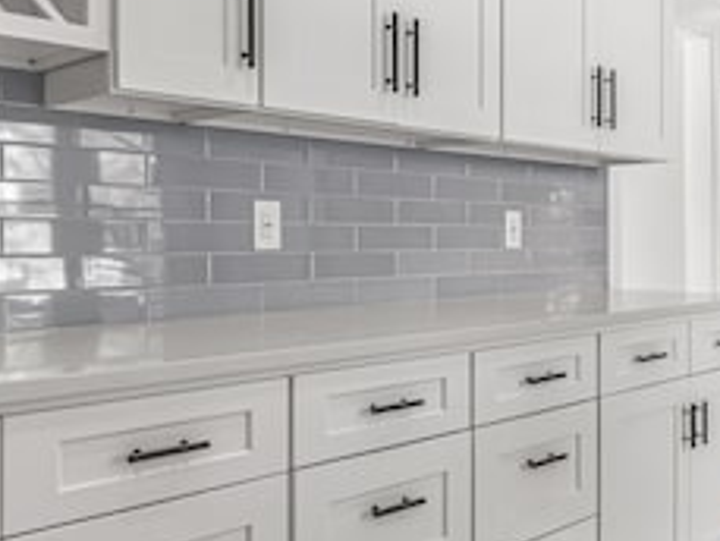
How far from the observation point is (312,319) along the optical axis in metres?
2.18

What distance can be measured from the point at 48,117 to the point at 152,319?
493mm

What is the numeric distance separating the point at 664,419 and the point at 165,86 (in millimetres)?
1652

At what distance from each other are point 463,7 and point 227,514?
4.79 ft

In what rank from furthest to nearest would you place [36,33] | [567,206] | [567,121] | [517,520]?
1. [567,206]
2. [567,121]
3. [517,520]
4. [36,33]

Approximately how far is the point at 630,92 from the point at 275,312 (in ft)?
4.81

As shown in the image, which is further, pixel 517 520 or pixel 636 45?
pixel 636 45

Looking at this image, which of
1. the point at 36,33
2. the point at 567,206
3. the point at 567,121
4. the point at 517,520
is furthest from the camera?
the point at 567,206

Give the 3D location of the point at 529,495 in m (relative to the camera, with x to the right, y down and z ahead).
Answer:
(0.42, 0.54, 2.16)

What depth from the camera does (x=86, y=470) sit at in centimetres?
147

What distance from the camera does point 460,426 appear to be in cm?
198

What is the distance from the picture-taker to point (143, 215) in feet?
7.11

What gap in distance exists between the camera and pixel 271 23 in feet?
6.62

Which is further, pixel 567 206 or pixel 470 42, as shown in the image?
pixel 567 206

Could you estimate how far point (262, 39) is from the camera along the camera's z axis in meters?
2.00

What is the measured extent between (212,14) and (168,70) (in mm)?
164

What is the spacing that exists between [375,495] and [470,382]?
33cm

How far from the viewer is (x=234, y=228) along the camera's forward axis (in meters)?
2.31

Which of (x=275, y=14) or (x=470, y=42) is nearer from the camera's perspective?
(x=275, y=14)

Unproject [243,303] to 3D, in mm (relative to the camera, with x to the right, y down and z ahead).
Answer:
(-267, 76, 2322)

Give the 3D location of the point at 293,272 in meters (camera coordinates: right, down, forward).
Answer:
(-0.15, 0.00, 2.42)

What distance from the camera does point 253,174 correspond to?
234cm

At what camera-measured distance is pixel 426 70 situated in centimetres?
232
